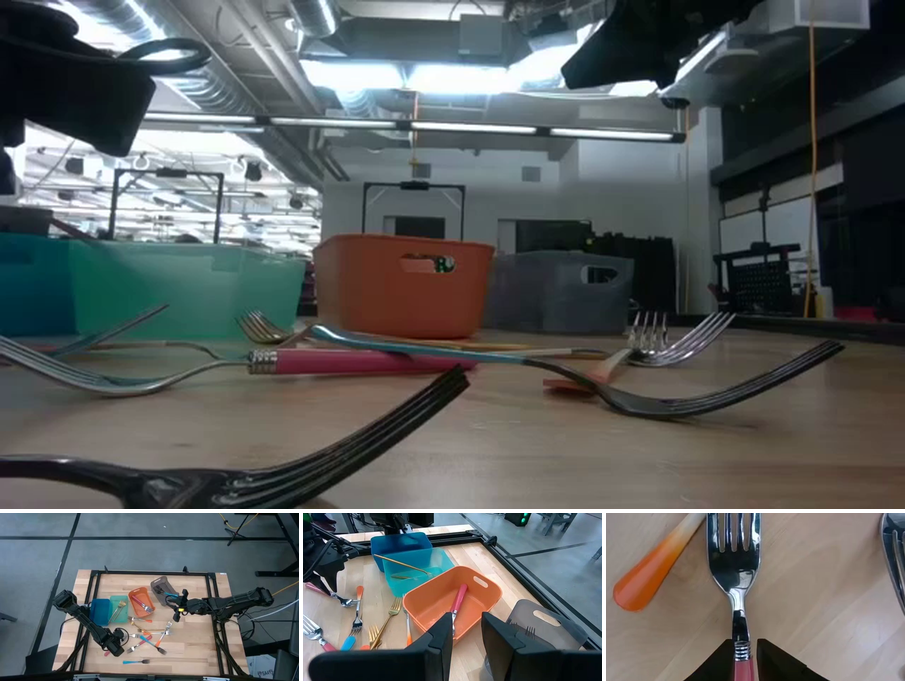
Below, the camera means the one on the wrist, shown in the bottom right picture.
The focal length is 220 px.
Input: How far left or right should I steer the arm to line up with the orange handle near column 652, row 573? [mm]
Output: 46 mm to the left
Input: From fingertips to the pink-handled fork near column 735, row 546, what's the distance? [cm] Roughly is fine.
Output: 5 cm
